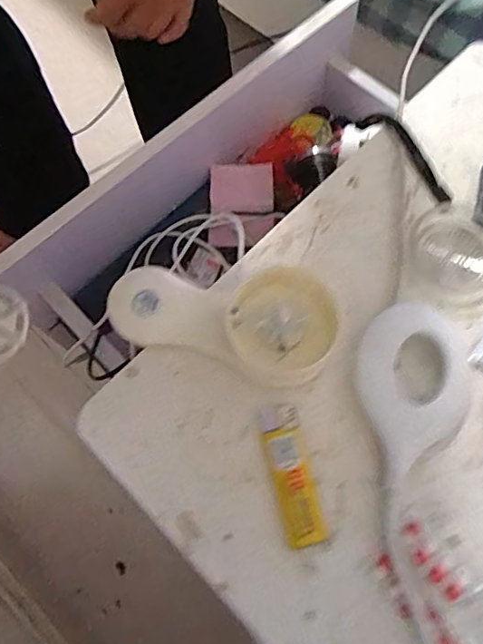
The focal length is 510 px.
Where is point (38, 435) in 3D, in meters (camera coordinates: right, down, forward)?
(-0.310, 0.172, 0.821)

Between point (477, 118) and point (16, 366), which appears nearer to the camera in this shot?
point (477, 118)

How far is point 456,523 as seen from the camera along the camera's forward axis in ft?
1.05

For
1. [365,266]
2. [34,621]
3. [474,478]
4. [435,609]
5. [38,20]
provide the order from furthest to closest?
[38,20]
[34,621]
[365,266]
[474,478]
[435,609]

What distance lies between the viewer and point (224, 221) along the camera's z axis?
0.51 meters

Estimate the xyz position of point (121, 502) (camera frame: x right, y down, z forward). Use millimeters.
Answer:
(-170, 256, 769)

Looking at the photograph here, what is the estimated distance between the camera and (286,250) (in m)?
0.38

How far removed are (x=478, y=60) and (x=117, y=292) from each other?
371 millimetres

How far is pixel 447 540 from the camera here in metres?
0.32

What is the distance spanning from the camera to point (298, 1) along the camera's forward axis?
0.90m

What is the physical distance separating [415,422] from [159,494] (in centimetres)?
16.5

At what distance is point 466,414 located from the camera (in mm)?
339

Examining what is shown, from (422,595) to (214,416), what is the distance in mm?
159

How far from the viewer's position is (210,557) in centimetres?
31.8

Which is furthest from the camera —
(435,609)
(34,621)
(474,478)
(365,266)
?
(34,621)

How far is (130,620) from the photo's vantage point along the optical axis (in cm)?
72.9

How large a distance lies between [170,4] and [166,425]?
343mm

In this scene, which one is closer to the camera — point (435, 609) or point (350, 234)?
point (435, 609)

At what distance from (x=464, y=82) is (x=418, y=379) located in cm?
26.9

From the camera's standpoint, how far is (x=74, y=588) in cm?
72.5

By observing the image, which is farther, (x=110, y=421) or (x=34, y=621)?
(x=34, y=621)

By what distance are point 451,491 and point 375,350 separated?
0.10 m

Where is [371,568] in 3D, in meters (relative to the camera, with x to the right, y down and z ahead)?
(0.078, 0.145, 0.314)
